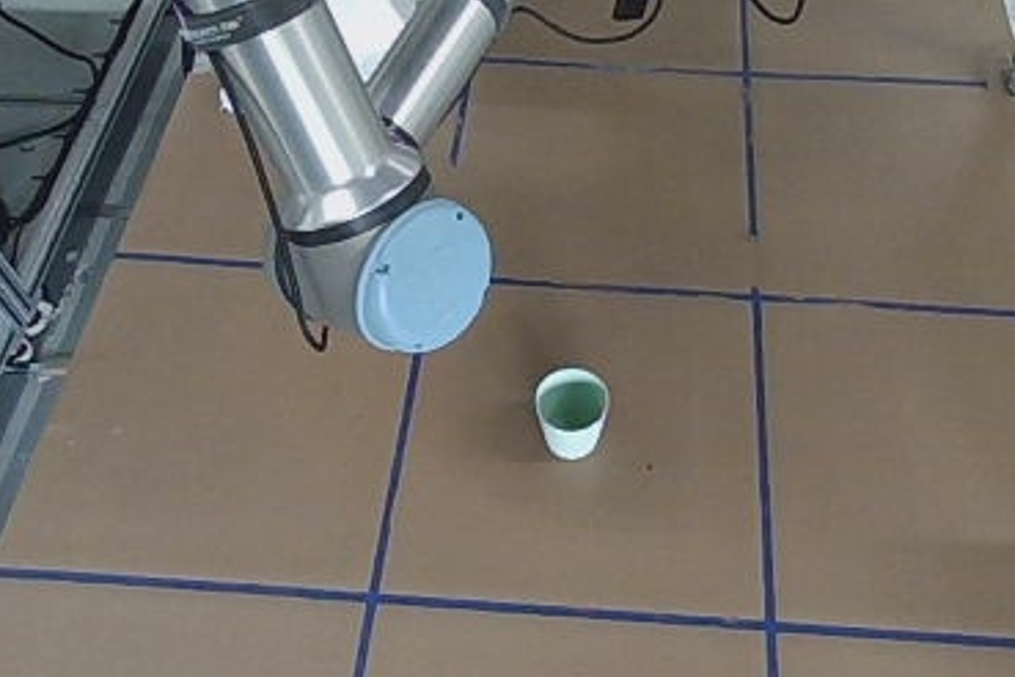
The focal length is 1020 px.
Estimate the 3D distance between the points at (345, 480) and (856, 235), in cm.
70.0
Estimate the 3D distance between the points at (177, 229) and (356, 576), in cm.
53.6
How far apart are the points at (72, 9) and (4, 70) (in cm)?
24.6
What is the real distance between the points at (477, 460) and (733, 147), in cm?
57.2
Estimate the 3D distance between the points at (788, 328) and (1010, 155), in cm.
44.2
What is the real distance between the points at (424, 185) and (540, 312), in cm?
49.0
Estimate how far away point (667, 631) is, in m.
1.00
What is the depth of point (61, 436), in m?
1.12
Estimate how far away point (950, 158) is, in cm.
137.2
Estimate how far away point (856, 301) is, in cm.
123.5
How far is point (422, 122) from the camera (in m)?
0.91
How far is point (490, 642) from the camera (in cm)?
99.9
